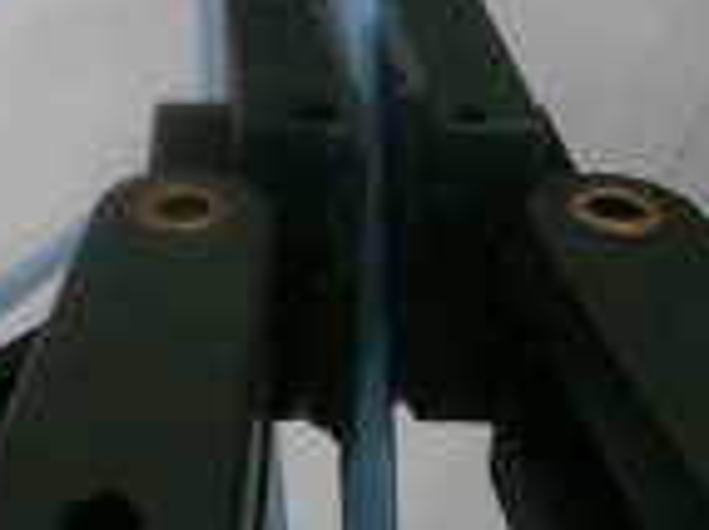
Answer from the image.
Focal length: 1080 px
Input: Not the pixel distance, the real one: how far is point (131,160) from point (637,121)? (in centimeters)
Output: 18.4 cm.
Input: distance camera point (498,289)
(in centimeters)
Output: 8.9 cm.
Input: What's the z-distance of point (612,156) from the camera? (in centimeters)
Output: 37.7 cm.
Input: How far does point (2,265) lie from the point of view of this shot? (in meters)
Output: 0.286 m.
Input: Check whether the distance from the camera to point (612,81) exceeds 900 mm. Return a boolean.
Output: False
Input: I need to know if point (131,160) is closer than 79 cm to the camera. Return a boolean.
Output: True
